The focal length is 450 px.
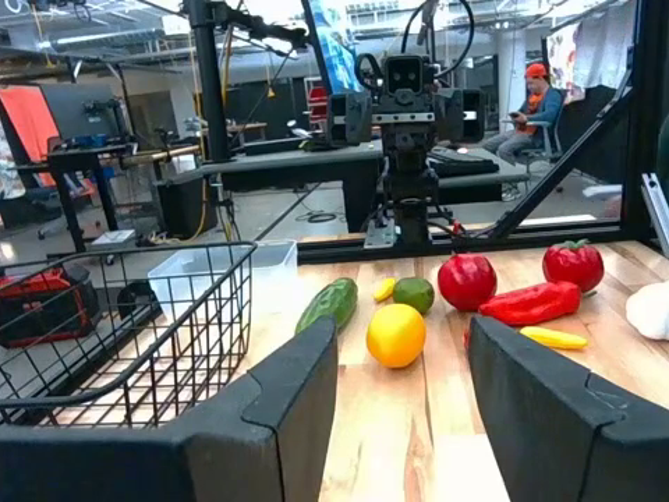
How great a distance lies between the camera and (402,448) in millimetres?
339

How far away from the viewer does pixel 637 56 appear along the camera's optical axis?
624 mm

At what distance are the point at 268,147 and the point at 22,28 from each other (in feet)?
17.375

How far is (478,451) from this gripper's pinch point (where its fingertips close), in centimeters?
26.6

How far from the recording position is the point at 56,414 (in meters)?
0.440

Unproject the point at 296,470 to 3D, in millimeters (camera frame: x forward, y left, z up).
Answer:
(69, 6, -33)

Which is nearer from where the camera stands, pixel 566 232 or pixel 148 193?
pixel 566 232

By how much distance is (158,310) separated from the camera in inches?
25.34

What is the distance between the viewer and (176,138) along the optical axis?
5.093m

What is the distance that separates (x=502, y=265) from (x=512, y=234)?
100mm

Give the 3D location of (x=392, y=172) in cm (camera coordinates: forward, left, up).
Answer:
(71.0, -9.2, 12.4)

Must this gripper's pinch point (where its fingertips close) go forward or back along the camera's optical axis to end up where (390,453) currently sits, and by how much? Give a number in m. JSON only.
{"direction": "forward", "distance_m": 0.228}

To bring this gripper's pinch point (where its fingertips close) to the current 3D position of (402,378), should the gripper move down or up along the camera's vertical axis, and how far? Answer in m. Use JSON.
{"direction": "down", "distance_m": 0.101}

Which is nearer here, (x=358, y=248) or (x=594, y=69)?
(x=358, y=248)

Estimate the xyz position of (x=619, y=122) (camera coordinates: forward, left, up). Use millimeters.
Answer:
(667, -440, 199)

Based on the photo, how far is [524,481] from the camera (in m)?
0.075

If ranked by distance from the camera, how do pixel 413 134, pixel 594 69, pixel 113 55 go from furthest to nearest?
pixel 113 55, pixel 594 69, pixel 413 134

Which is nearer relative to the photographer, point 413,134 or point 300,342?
point 300,342

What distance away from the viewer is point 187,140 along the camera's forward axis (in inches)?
200.45

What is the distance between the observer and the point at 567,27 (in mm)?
4549

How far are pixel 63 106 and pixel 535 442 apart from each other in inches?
171.68

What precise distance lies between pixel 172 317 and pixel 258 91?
4309 millimetres

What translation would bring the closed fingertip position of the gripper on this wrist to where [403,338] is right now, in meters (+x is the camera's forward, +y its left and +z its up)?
(0.312, -0.048, -0.062)

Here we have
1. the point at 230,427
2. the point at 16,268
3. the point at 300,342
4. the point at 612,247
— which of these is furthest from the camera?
the point at 16,268

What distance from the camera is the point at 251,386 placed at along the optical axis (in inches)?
2.77

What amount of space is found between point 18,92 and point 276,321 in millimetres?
5724

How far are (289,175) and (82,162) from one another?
10.818 feet
